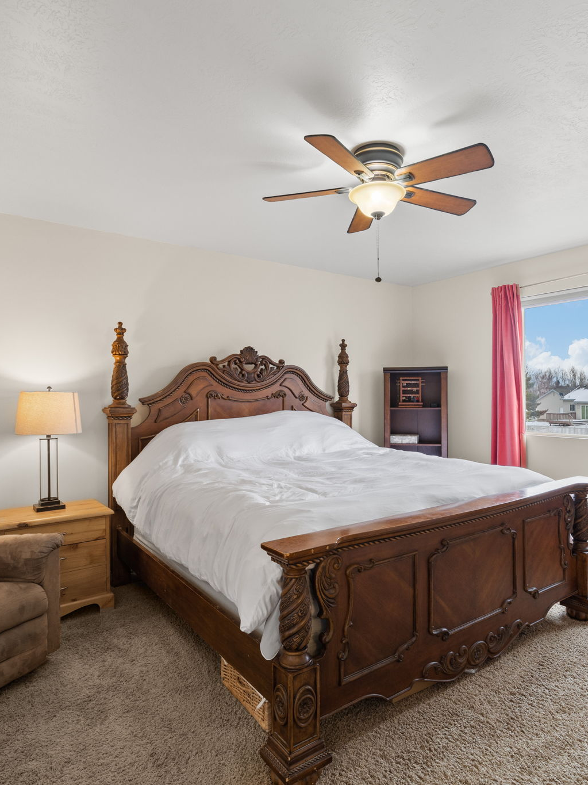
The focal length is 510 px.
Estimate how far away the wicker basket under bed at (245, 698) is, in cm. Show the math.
Opposite edges: (220, 664), (268, 719)
True size: about 30.1 cm
Size in pixels = sqrt((268 - 220)^2 + (719 - 664)^2) = 73 px
Depth = focal length * true size / size in pixels = 510 * 30.1 / 73 = 210.3 cm
